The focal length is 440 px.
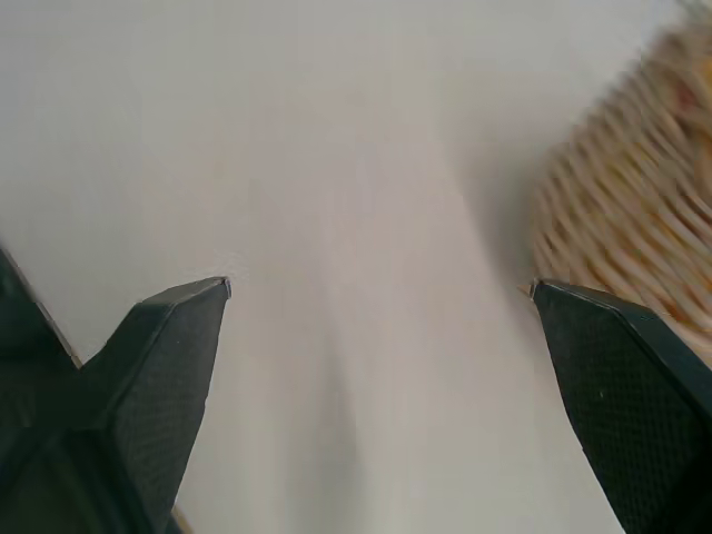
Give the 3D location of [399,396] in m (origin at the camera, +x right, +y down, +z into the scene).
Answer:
(0.021, 0.054, 0.183)

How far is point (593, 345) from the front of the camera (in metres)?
0.08

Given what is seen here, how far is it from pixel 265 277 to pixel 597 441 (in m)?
0.15

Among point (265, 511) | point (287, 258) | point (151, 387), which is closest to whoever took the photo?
point (151, 387)

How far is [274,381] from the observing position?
0.565 feet

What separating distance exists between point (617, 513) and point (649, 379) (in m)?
0.02

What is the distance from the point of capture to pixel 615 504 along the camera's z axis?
0.07 meters

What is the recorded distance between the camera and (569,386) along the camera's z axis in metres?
0.09

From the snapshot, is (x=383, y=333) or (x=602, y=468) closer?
(x=602, y=468)

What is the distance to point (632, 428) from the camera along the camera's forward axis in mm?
66

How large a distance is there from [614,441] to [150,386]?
0.07 meters

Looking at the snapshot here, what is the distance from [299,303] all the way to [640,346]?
0.470 ft

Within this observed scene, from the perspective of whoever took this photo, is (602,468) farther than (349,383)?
No

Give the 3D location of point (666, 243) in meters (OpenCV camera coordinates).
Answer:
(0.114, -0.008, 0.156)

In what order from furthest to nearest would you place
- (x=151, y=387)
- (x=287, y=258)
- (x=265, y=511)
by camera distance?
(x=287, y=258) > (x=265, y=511) > (x=151, y=387)

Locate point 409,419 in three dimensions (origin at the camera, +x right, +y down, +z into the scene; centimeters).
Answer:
(2.4, 6.3, 17.9)

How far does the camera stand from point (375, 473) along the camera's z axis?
165mm

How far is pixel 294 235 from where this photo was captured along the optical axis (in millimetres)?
211

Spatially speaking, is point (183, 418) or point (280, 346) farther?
point (280, 346)

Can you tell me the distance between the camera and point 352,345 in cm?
18.9

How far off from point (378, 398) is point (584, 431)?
0.11 meters

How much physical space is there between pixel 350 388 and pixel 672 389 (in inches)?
5.21

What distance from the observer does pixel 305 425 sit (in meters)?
0.17
